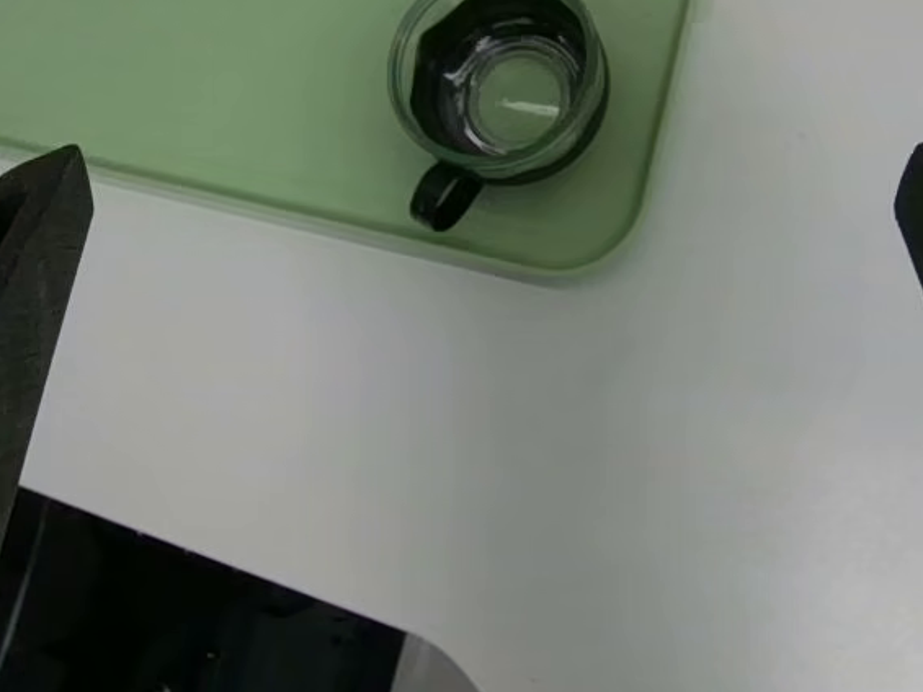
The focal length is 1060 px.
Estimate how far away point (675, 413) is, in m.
0.384
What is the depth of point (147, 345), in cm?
46.2
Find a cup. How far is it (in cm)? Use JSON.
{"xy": [495, 53], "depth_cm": 41.8}
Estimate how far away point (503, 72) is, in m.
0.422
